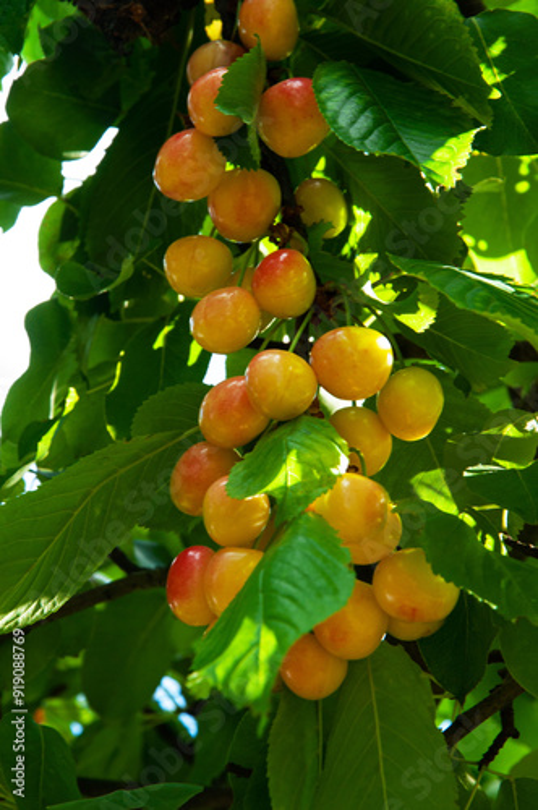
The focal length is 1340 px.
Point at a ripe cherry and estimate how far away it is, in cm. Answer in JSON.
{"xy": [412, 588], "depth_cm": 34.6}
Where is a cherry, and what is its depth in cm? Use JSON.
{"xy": [352, 362], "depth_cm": 35.8}
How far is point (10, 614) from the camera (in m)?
0.38
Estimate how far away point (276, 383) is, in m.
0.35
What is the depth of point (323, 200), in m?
0.41
